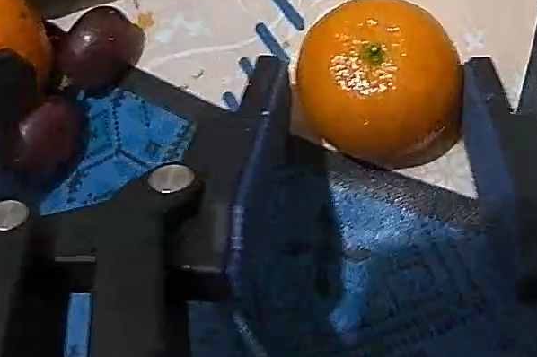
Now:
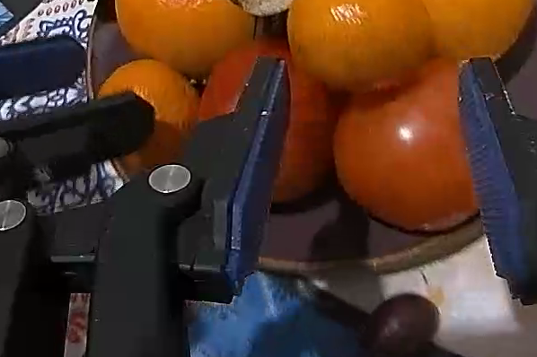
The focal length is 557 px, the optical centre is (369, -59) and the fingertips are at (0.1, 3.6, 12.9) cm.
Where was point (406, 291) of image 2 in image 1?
[104, 5]
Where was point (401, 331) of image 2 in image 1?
[93, 45]
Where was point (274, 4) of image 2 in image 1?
out of view
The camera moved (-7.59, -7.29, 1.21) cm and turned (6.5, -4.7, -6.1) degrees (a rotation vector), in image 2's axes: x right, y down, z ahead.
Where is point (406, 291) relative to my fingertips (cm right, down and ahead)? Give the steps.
In image 1: (104, 5)
Lens distortion: too large to triangulate
Estimated depth ≈ 14.3 cm
Right of the camera ≈ 1.1 cm
Down from the camera ≈ 10.5 cm
Offset = (right, down, depth) - fingertips = (1.1, 10.5, 14.3) - (0.1, 3.6, 12.9) = (1.0, 6.9, 1.4) cm
Between the fingers? no
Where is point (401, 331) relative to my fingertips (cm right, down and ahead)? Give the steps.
In image 1: (93, 45)
Lens distortion: too large to triangulate
Estimated depth ≈ 12.5 cm
Right of the camera ≈ 0.9 cm
Down from the camera ≈ 10.7 cm
Offset = (right, down, depth) - fingertips = (0.9, 10.7, 12.5) - (0.1, 3.6, 12.9) = (0.8, 7.1, -0.4) cm
Between the fingers? no
